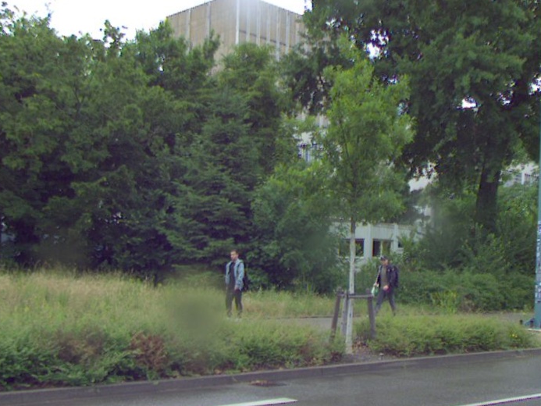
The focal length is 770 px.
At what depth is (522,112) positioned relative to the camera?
29395mm

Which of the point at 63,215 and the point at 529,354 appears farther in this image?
the point at 63,215

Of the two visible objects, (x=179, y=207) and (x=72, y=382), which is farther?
(x=179, y=207)

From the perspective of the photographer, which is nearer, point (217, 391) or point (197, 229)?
point (217, 391)

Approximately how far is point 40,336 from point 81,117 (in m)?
20.4

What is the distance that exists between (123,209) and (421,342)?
16101mm

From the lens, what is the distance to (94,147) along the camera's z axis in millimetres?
31188

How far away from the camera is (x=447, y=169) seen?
3118 cm

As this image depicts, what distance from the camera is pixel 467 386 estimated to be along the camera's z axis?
1083 centimetres

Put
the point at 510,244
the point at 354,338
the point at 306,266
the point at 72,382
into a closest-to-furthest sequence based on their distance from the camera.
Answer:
the point at 72,382 < the point at 354,338 < the point at 306,266 < the point at 510,244

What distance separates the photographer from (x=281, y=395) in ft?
32.0

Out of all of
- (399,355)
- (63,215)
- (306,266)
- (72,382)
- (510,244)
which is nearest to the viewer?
(72,382)

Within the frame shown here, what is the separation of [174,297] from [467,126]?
17.9 metres

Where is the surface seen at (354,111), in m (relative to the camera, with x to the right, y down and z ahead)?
(1.43, -1.50, 13.73)

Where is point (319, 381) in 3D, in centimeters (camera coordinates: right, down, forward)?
(77, 271, 1217)

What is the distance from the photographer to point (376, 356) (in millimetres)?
13363

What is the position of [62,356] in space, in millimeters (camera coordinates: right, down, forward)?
(-2643, 1869, 9527)

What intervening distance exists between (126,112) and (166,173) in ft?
9.37

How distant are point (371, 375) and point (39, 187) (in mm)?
21813

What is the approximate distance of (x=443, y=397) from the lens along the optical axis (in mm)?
9854

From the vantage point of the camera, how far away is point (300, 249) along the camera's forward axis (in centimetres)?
2380

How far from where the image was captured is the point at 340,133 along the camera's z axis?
13.7 m

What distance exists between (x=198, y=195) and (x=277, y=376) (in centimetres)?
1396
